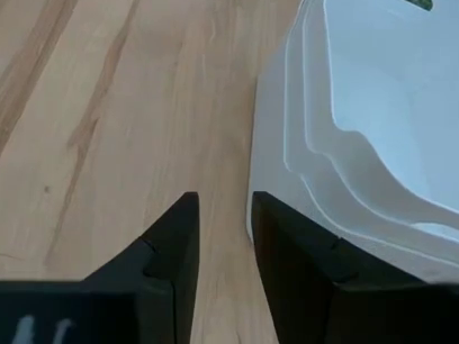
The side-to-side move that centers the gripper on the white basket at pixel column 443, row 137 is 171 mm to the right.
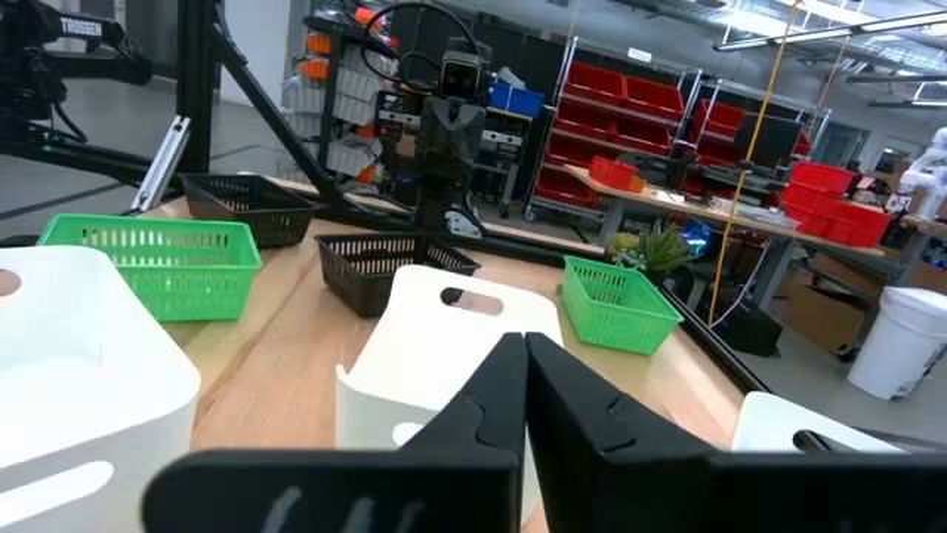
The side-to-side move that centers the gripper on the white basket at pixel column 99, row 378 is 259 mm to the left.
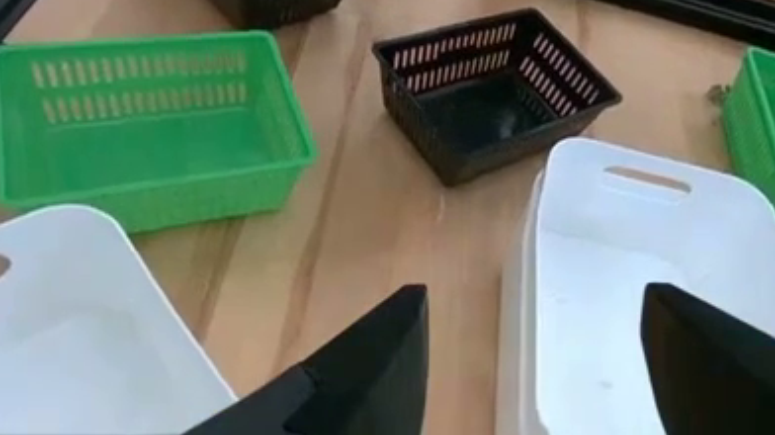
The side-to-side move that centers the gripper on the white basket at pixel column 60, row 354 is 209 mm to the left.
